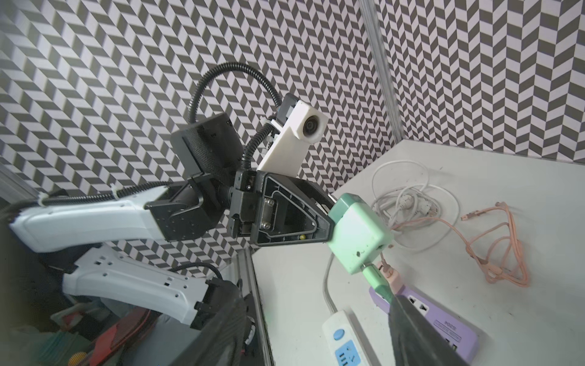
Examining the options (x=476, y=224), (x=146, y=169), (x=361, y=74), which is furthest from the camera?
(x=361, y=74)

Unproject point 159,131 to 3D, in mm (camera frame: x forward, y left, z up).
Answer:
(530, 402, 150)

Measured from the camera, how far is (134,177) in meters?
0.543

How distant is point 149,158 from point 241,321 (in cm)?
62.3

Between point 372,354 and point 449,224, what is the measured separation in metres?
0.276

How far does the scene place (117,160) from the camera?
1.693 feet

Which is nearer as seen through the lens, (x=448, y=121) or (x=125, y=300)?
(x=125, y=300)

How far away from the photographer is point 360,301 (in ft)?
1.311

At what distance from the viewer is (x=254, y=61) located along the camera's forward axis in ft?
1.863

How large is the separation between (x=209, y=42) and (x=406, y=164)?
638 millimetres

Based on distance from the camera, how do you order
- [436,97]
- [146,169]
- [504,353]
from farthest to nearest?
[436,97]
[146,169]
[504,353]

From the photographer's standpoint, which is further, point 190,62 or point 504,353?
point 190,62

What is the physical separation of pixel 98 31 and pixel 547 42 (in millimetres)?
893

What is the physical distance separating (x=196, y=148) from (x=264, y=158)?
0.275 feet

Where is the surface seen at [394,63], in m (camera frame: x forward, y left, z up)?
(0.687, -0.275, 0.410)

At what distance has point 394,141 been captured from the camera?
0.868m

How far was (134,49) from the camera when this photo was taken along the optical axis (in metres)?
0.463

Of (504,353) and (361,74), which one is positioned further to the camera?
(361,74)

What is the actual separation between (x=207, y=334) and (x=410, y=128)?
0.882 meters

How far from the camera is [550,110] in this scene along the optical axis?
42.8cm

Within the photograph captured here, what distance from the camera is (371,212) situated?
153mm

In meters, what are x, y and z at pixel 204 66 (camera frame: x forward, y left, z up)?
(0.524, 0.280, 0.307)

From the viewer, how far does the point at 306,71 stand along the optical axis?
635mm
